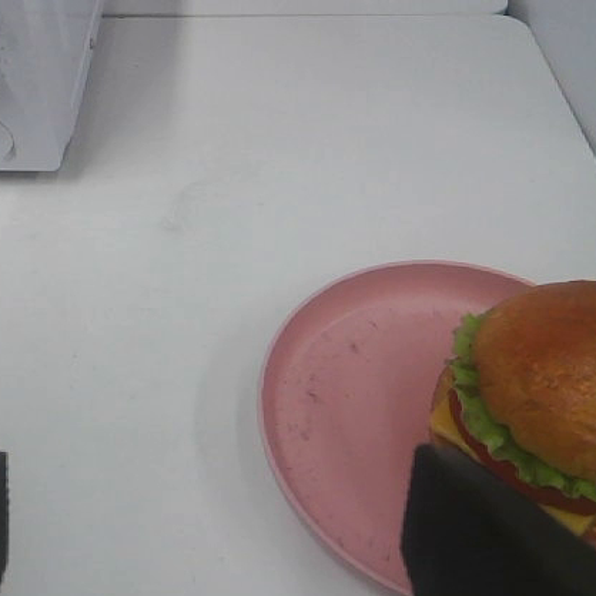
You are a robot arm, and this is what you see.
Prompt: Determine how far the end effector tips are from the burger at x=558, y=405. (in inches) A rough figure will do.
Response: 8 inches.

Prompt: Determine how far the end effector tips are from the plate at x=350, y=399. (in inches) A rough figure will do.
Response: 11 inches.

